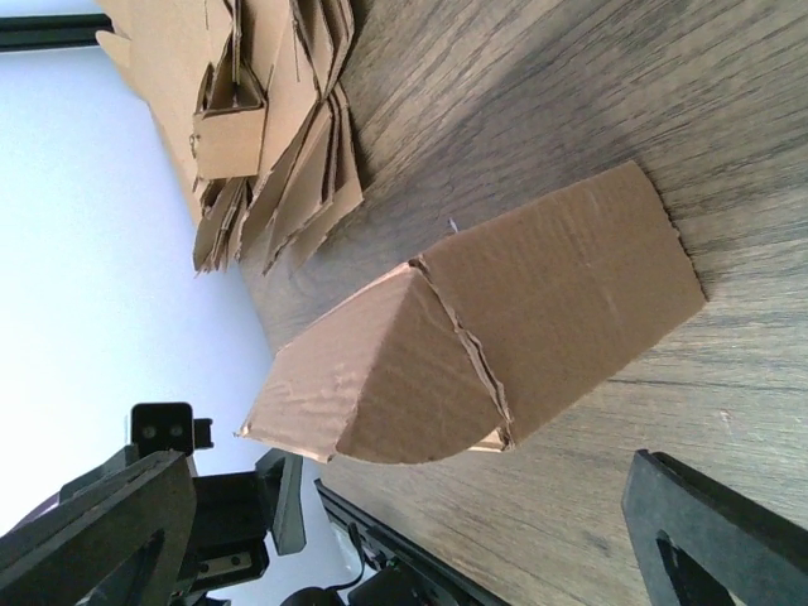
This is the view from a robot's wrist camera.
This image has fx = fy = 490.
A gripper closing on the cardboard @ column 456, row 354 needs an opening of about 5.0 cm.
